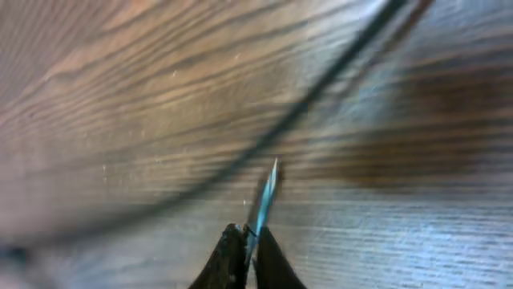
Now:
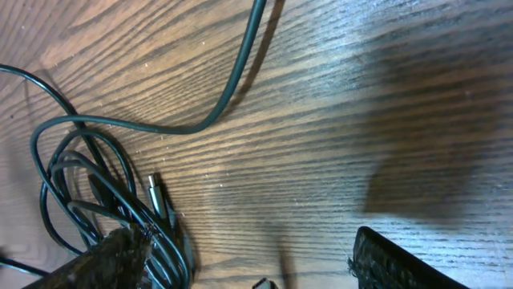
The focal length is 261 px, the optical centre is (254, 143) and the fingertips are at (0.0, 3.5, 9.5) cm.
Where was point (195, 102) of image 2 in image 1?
[222, 116]
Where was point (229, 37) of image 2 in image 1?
[265, 52]
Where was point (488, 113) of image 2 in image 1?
out of view
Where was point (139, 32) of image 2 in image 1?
[170, 41]
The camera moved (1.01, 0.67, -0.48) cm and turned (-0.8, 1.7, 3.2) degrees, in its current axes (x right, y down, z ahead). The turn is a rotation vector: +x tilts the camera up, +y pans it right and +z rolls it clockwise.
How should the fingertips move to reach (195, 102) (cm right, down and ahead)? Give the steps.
In image 1: (222, 116)
Lens distortion: small, but there's too little parallax to triangulate reliably
Estimated depth ≈ 13.2 cm
Right of the camera = (x − centre x) × depth / focal length = (195 − 254) × 13.2 / 261 = -3.0 cm
Down from the camera = (y − centre y) × depth / focal length = (102 − 143) × 13.2 / 261 = -2.1 cm
From the fingertips = (right, down, depth) − fingertips = (-3.0, -2.1, 13.2) − (0.0, 3.5, 9.5) = (-3.0, -5.6, 3.7) cm
Between the fingers? no
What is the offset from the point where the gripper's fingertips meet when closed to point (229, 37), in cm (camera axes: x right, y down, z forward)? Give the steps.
In image 1: (265, 52)
Lens distortion: small
Without the rotation = (265, 52) rotated by (0.8, -1.7, -3.2) degrees = (252, 48)
Disparity in x = 252 − 229 = 23 px
Pixels from centre = 252 − 254 = -2 px
Depth = (focal length × move right − pixels from centre × move ahead) / disparity = (261 × 1.01 − (-2) × (-0.48)) / 23 = (263.61 − 0.96) / 23 = 262.65 / 23 = 11.4 cm
Right of the camera = (x − centre x) × depth / focal length = (229 − 254) × 11.4 / 261 = -1.1 cm
Down from the camera = (y − centre y) × depth / focal length = (37 − 143) × 11.4 / 261 = -4.6 cm
From the fingertips = (right, down, depth) − fingertips = (-1.1, -4.6, 11.4) − (0.0, 3.5, 9.5) = (-1.1, -8.1, 1.9) cm
Between the fingers? no
